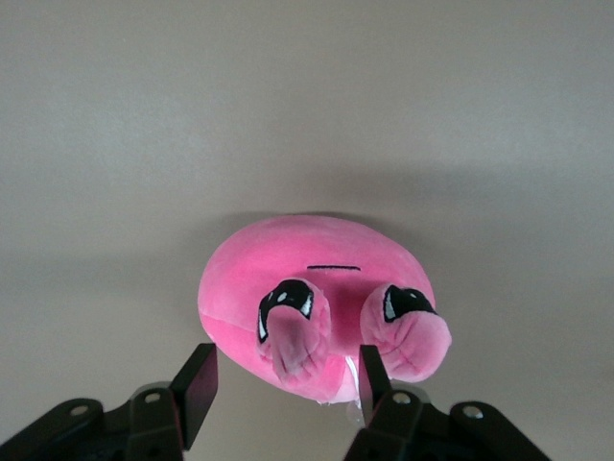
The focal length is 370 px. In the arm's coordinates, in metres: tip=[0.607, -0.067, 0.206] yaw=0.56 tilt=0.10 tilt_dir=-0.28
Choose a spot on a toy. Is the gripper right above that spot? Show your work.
Toy: pixel (307, 289)
Where the gripper would land: (286, 349)
Offset right in the image ≈ 0.013 m
Offset up in the image ≈ 0.024 m
Image right, in the arm's axes = (cos(yaw), sin(yaw)) = (cos(0.56), sin(0.56)) = (0.847, 0.531)
Image up, in the arm's axes = (-sin(yaw), cos(yaw)) = (-0.531, 0.847)
Move = offset right · image right + offset up · image up = 0.013 · (0.847, 0.531) + 0.024 · (-0.531, 0.847) = (-0.002, 0.027) m
Goal = tip + move = (0.607, -0.067) + (-0.002, 0.027) = (0.605, -0.040) m
Distance to move = √((-0.002)² + 0.027²) = 0.027 m
Lined up (within 0.02 m)? 0.027 ≥ 0.02, so no
